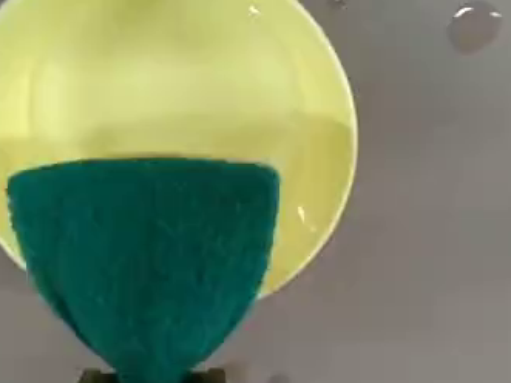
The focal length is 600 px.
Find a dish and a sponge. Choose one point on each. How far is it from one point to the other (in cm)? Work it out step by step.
Dish: at (156, 68), depth ≈ 20.8 cm
Sponge: at (144, 269), depth ≈ 12.6 cm
Difference across the image ≈ 6.2 cm
Depth difference = 20.8 - 12.6 = 8.2 cm
Distance = sqrt(difference across the image^2 + depth difference^2) = sqrt(6.2^2 + 8.2^2) = 10.3 cm
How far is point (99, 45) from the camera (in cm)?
20.4
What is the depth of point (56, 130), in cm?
21.5
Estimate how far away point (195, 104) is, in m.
0.21
